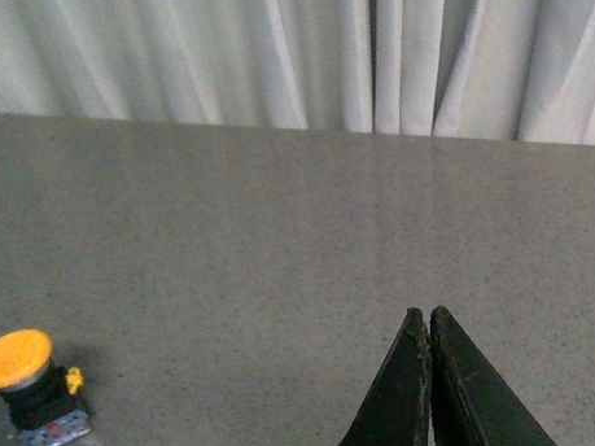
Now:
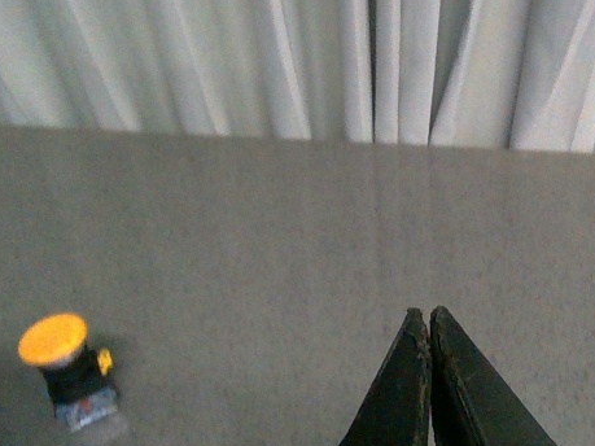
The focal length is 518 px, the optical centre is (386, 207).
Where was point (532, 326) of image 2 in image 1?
[544, 337]
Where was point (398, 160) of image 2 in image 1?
[399, 152]
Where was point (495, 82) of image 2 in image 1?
[503, 70]
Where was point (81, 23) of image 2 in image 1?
[62, 6]
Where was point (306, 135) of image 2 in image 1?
[303, 125]
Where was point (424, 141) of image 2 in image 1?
[427, 133]
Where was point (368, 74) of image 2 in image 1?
[368, 61]
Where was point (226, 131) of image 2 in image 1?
[218, 121]
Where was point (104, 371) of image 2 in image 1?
[73, 390]
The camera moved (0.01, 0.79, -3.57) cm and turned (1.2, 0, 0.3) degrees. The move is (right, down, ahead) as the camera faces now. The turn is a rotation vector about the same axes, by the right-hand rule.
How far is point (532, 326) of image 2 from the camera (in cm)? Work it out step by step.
In image 1: (544, 337)
Lens distortion: small
Without the rotation = (544, 337) rotated by (-1.2, 0, -0.3) degrees = (546, 348)
Disparity in y = 348 − 326 = 22 px
Pixels from centre = 348 − 207 = 141 px
Depth = (focal length × move down − pixels from centre × move ahead) / disparity = (518 × 0.79 − 141 × (-3.57)) / 22 = (409.22 − (-503.37)) / 22 = 912.59 / 22 = 41.5 cm
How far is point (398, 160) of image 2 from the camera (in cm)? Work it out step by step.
In image 1: (399, 152)
Lens distortion: small
Without the rotation = (399, 152) rotated by (-1.2, 0, -0.3) degrees = (399, 163)
Disparity in y = 163 − 160 = 3 px, too small to triangulate
Estimated depth ≈ 65.3 cm
